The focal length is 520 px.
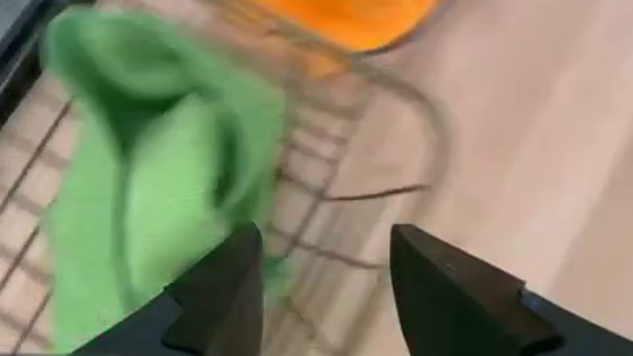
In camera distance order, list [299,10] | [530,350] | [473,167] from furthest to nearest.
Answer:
[473,167] > [299,10] > [530,350]

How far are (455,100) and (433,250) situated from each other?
212mm

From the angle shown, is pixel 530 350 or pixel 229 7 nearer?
pixel 530 350

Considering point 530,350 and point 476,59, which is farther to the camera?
point 476,59

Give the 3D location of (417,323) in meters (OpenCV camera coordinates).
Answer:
(0.018, 0.026, 0.093)

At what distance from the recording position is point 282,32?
27.9 centimetres

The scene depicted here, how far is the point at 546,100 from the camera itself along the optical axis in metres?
0.291

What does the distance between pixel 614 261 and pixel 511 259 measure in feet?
0.174

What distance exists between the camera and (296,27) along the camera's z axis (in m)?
0.268

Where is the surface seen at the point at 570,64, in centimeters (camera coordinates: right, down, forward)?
(14.1, -6.4, 29.6)

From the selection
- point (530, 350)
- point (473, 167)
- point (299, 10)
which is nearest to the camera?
point (530, 350)

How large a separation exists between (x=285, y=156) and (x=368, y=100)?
5.6 centimetres

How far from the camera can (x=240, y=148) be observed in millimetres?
234

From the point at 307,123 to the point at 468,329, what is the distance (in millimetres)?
219

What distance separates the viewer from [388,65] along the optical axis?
0.292 m

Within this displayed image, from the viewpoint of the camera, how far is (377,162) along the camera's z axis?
282 millimetres

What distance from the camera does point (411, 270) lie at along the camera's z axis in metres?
0.094

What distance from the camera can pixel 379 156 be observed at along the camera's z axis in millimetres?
283

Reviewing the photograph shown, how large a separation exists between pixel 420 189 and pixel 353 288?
63 millimetres

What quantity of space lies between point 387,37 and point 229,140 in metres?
0.109

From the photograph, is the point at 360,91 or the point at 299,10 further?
the point at 360,91

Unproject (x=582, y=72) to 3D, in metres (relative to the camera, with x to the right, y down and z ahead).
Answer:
(0.148, -0.059, 0.295)

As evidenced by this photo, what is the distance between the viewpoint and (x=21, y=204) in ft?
0.890
